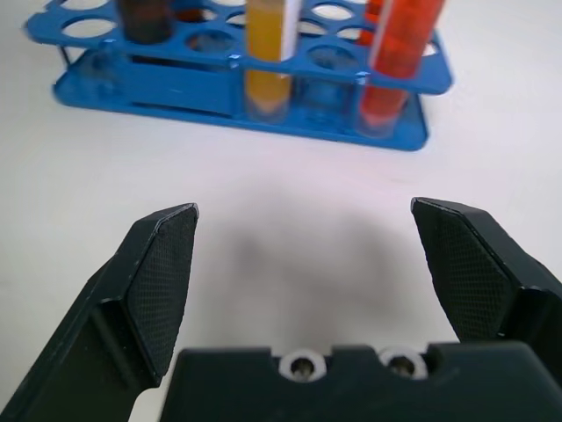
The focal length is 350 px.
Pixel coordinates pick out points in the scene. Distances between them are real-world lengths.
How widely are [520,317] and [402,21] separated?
155mm

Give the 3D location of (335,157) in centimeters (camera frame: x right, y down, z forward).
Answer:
(3.6, -3.2, 21.0)

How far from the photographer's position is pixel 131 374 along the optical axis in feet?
0.216

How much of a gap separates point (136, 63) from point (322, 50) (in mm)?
108

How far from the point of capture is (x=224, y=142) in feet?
0.692

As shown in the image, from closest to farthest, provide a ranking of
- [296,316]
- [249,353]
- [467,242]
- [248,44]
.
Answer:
[249,353] < [467,242] < [296,316] < [248,44]

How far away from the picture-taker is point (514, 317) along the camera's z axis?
0.207 feet

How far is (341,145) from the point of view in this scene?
0.713ft

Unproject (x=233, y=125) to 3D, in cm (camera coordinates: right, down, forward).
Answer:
(-2.7, -5.4, 21.8)

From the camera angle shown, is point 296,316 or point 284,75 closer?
point 296,316

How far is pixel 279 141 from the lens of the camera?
215 mm

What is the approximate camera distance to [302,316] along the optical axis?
145 millimetres

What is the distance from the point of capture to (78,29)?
0.668 ft

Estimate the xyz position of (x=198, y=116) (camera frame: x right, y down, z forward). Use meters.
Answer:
(-0.049, -0.059, 0.217)

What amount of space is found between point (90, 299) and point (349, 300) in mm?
112

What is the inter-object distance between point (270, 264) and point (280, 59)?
112 millimetres

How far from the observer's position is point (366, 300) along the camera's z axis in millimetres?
149

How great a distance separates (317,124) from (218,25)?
0.279 ft

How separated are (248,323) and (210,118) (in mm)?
132

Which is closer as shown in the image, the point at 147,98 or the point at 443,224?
the point at 443,224

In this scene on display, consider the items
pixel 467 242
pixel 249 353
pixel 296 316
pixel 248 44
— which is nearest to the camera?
pixel 249 353

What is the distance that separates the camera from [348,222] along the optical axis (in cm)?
17.5

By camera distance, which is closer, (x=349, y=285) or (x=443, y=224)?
(x=443, y=224)
